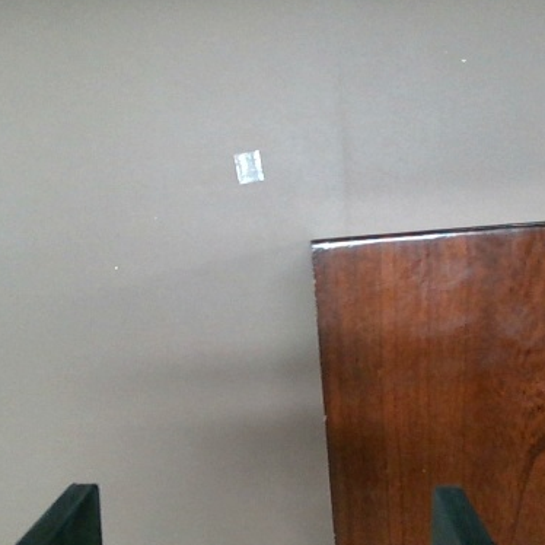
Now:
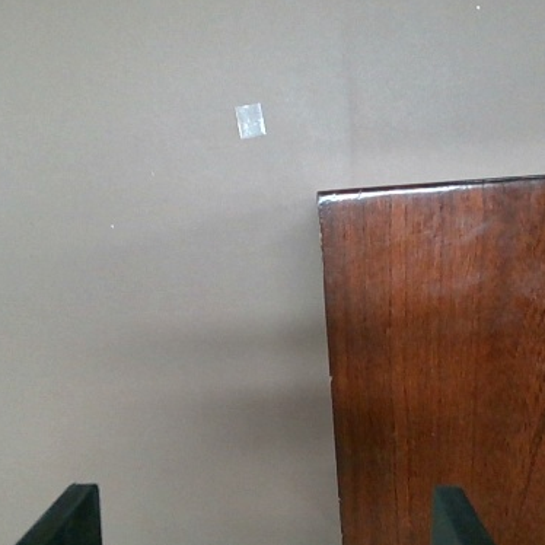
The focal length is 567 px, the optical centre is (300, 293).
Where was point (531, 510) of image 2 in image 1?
out of view
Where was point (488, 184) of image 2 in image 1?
[472, 232]
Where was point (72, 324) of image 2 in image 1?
[75, 362]
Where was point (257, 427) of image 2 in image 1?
[255, 463]
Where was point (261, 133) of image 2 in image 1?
[259, 179]
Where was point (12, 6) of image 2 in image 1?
[24, 62]
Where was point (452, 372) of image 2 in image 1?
[441, 410]
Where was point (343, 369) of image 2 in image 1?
[336, 408]
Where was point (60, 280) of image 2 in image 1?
[65, 320]
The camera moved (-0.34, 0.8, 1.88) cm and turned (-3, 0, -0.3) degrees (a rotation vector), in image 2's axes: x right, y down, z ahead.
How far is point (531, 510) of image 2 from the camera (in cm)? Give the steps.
Match in image 1: out of view, so can't triangulate
Depth ≈ 35.9 cm
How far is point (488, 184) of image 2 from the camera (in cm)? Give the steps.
Match in image 1: (472, 232)
Lens distortion: small
With the camera's turn undone = (472, 232) rotated by (3, 0, 0.3) degrees = (474, 203)
Disparity in y = 203 - 184 = 19 px
Pixels from centre = 203 - 293 = -90 px
Depth = (focal length × move down - pixels from centre × move ahead) / disparity = (567 × 0.8 - (-90) × 1.88) / 19 = (453.6 - (-169.2)) / 19 = 622.8 / 19 = 32.8 cm
